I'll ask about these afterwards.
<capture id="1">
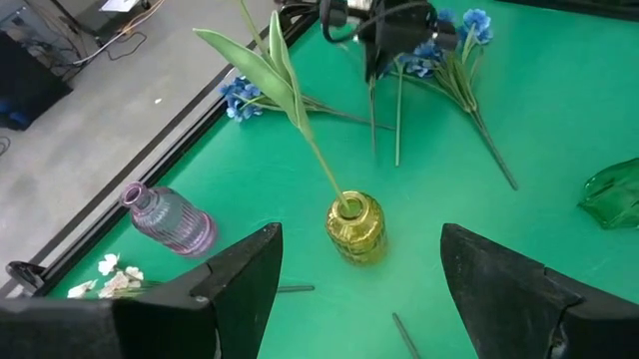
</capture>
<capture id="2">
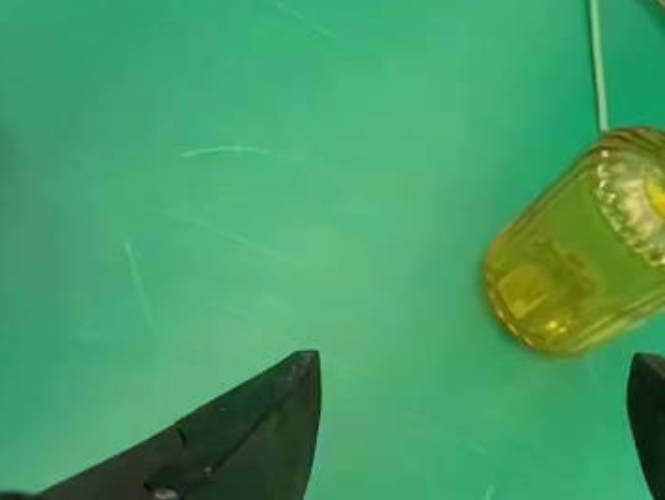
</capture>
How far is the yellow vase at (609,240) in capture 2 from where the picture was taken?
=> Approximately 17.8 cm
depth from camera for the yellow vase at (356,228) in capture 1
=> Approximately 31.0 cm
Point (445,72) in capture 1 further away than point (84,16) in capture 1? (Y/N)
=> N
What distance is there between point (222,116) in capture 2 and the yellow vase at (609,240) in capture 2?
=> Approximately 15.1 cm
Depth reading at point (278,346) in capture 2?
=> Approximately 20.6 cm
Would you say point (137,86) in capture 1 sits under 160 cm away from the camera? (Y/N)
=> N
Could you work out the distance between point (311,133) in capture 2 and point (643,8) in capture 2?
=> Approximately 27.6 cm
